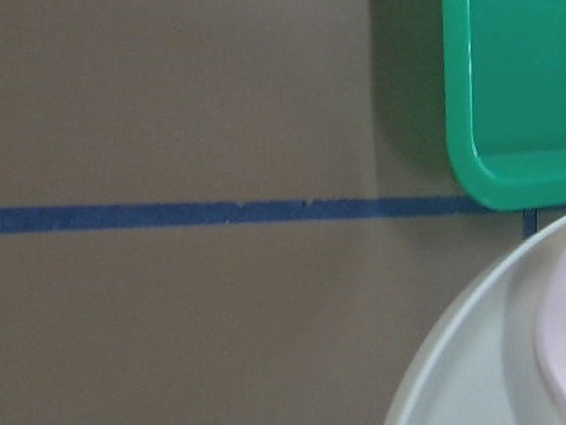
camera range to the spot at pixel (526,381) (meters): 0.166
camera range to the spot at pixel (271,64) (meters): 0.277
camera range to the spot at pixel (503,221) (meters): 0.325
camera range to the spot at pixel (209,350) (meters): 0.273
